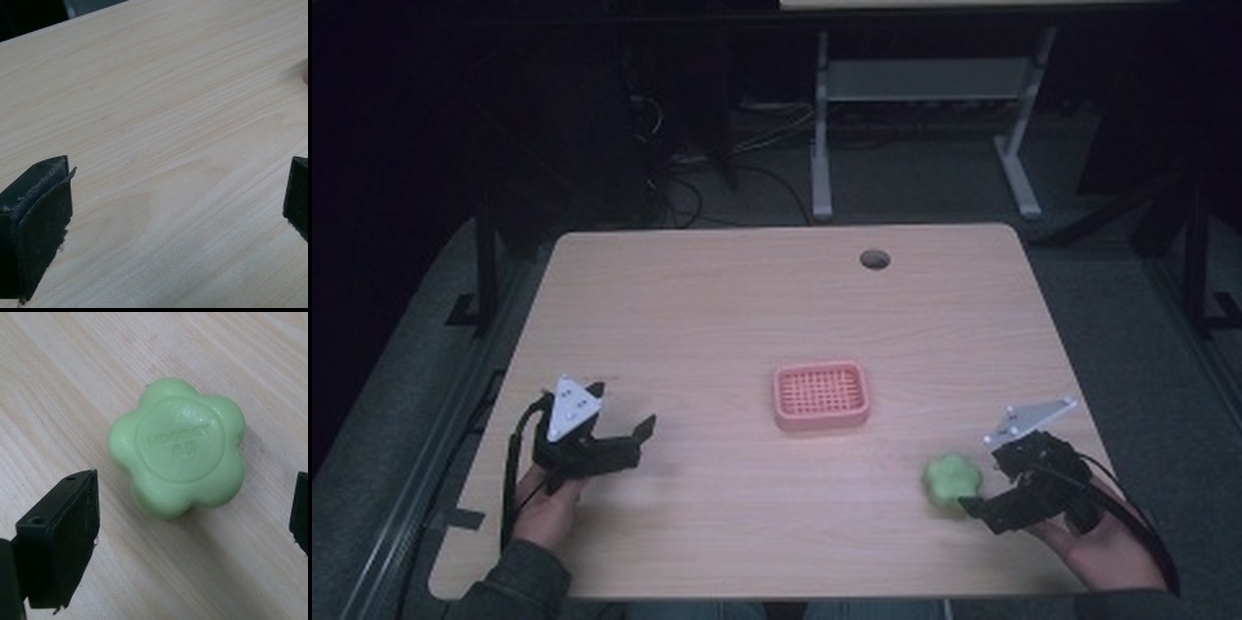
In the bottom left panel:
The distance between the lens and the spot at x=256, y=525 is 15 cm.
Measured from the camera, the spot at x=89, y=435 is 16 cm away.
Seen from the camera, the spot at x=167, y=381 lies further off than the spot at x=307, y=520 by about 4 cm.
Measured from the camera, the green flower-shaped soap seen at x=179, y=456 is 12 cm away.
